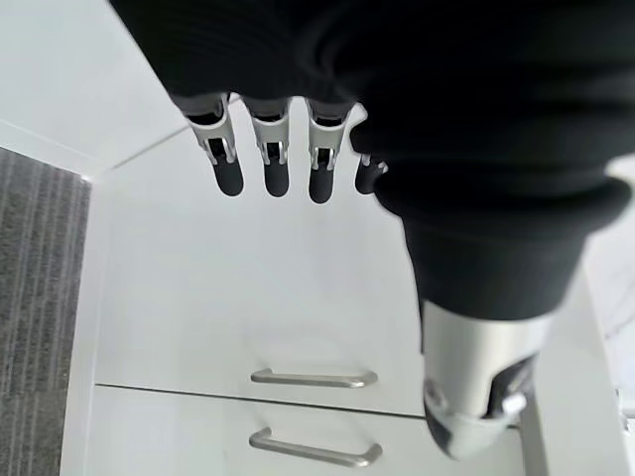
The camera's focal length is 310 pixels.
<question>does the spot at x=12, y=169 exceed 100 cm in distance from the camera
Answer yes or no.</question>
<answer>No.</answer>
<question>is the spot at x=86, y=432 more distant from the lens than the spot at x=224, y=363
Answer yes or no.</question>
<answer>Yes.</answer>
<question>Please estimate how far the spot at x=5, y=252 lies from the spot at x=16, y=265. Answer in cm.</question>
<answer>I'd say 2.8 cm.</answer>
<question>What's the as-the-crow-flies distance from the spot at x=149, y=14 to the spot at x=12, y=169? Answer in cm.</question>
<answer>approx 76.2 cm</answer>
<question>What's the as-the-crow-flies distance from the spot at x=86, y=432 to the spot at x=224, y=363? Answer in cm.</question>
<answer>That's roughly 36.0 cm.</answer>
<question>How far away from the viewer does the spot at x=16, y=265 sit? Answer in cm.</question>
<answer>The camera is 55.7 cm from the spot at x=16, y=265.</answer>
<question>What's the depth to the spot at x=5, y=252? Answer in cm.</question>
<answer>54.7 cm from the camera.</answer>
<question>What is the distance between the camera and the spot at x=149, y=14? Answer in cm.</question>
<answer>The spot at x=149, y=14 sits about 6.1 cm away.</answer>
